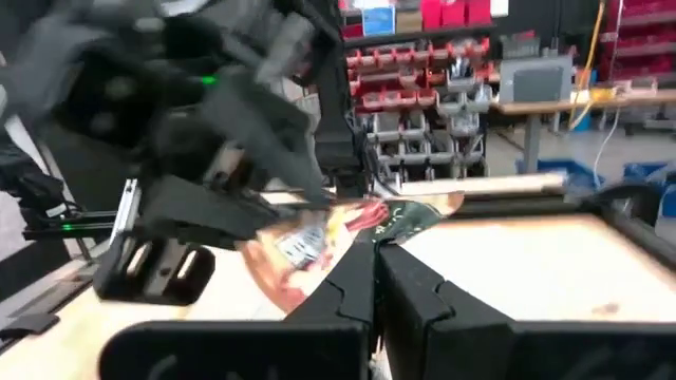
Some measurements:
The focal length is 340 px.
<question>How far is the surface at (x=646, y=205) from where the picture was taken? Reply in plain English.</question>
<answer>About 0.48 meters.</answer>
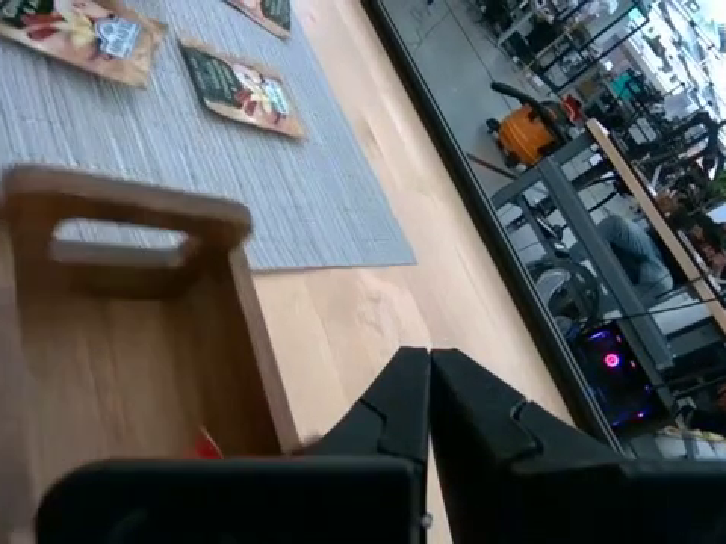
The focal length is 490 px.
<question>How far is the surface at (x=632, y=331) from where the picture was taken? Reply in plain English.</question>
<answer>About 2.18 meters.</answer>
